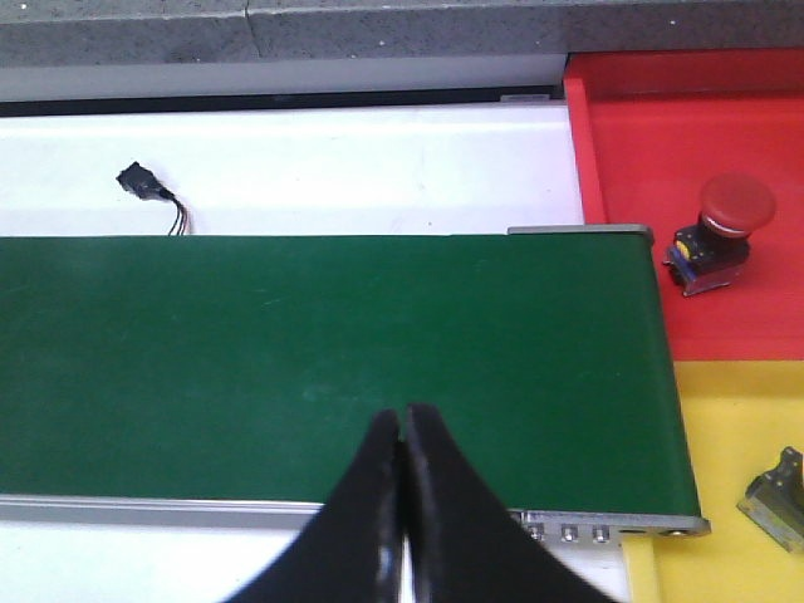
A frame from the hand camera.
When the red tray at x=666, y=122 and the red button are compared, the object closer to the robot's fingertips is the red button.
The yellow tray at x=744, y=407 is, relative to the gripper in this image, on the right.
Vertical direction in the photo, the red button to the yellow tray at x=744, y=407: down.
